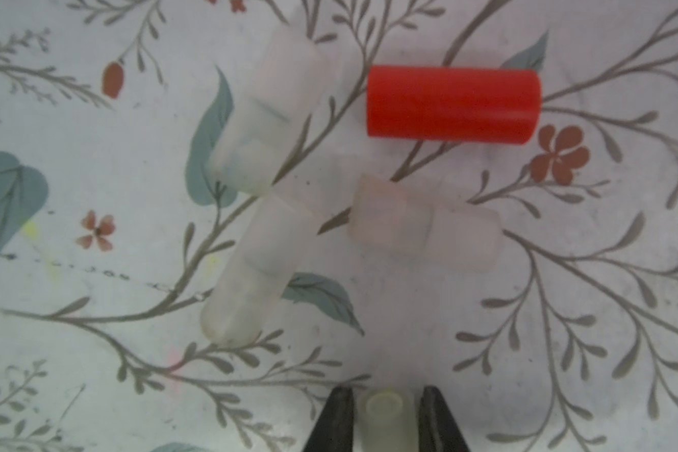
The end effector points straight at the translucent pen cap located at (x=387, y=438) after shifting 1 mm right and 8 mm down.
From the viewpoint of this photo, the translucent pen cap located at (x=387, y=438) is 95 mm away.
